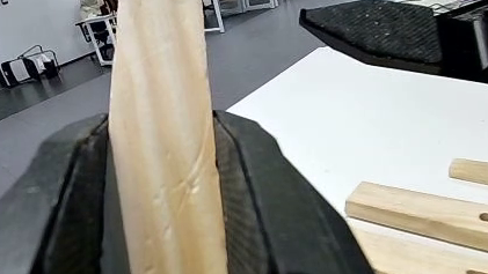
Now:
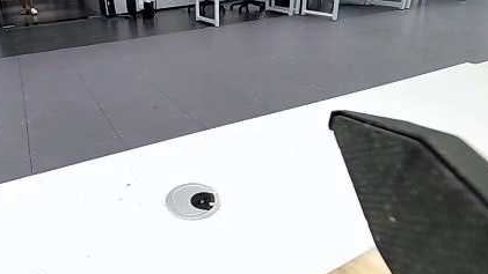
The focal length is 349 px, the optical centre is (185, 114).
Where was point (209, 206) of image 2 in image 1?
hidden
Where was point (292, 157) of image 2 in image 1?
hidden
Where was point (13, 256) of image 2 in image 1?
out of view
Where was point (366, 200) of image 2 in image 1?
on the gripper
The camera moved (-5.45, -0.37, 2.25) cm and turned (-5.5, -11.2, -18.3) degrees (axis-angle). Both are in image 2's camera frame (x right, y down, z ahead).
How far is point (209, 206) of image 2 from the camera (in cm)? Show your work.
Match in image 1: hidden, so can't triangulate
Depth ~ 40.0 cm
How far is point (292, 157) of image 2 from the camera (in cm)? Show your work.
Match in image 1: hidden, so can't triangulate
Depth ~ 49.0 cm
